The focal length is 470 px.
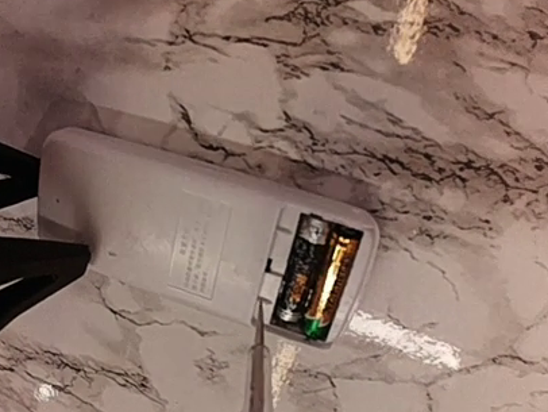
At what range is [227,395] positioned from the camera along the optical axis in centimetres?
19.9

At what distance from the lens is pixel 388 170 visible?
0.159 metres

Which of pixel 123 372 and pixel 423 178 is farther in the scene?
pixel 123 372

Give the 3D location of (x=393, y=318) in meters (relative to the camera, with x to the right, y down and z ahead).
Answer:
(0.046, 0.042, 0.172)

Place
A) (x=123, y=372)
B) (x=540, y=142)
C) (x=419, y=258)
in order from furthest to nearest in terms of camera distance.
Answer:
(x=123, y=372) > (x=419, y=258) > (x=540, y=142)

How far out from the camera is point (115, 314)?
0.661 ft

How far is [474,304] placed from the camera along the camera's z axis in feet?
0.535

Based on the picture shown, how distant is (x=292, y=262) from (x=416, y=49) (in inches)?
3.31

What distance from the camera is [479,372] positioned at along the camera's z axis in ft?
0.553

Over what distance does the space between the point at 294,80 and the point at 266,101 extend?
0.013 meters

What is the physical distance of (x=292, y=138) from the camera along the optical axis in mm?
164

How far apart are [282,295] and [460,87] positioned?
95 mm

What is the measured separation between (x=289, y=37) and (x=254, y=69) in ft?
0.056

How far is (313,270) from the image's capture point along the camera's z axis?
15.8 centimetres

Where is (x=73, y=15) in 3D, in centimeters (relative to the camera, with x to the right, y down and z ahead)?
(-8.1, -8.0, 17.0)

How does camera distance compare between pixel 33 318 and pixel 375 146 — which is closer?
pixel 375 146

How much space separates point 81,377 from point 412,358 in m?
0.166

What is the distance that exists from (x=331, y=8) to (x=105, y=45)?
8.9 centimetres

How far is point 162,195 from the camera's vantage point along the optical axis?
0.162 meters

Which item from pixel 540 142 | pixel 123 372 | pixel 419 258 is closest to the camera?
pixel 540 142

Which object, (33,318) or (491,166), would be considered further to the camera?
(33,318)

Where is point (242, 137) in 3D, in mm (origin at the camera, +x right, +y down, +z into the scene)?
(-11, -25, 167)

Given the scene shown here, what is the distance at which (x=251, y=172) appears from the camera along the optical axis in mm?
170
